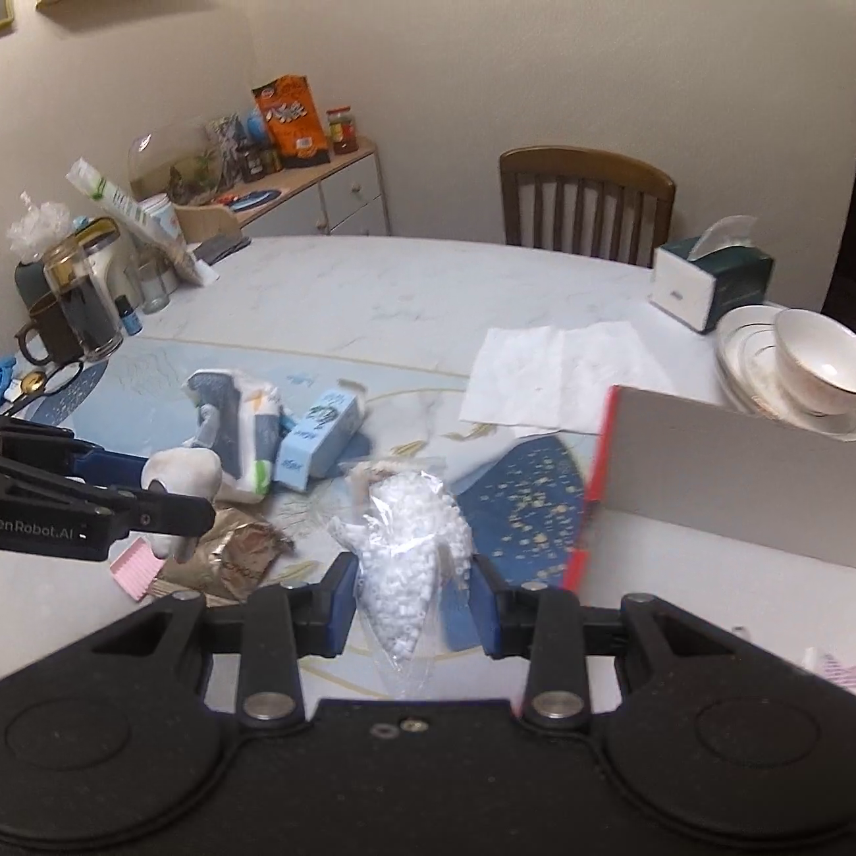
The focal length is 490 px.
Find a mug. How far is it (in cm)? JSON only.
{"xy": [47, 316], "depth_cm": 53.7}
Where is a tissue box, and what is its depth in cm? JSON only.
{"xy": [332, 420], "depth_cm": 37.1}
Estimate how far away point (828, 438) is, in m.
0.20
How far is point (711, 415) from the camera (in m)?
0.24
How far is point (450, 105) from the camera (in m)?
1.03
